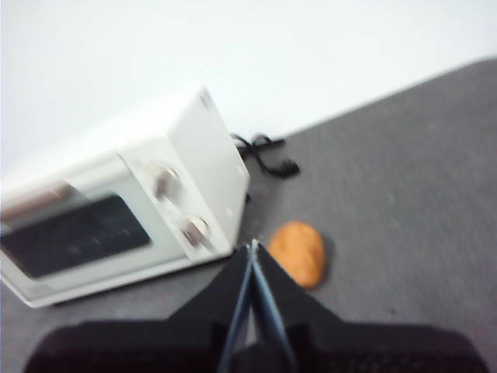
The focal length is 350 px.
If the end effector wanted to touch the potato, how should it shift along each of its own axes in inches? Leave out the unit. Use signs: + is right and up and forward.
2.0, -5.1, 8.1

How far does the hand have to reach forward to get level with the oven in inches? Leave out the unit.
11.4

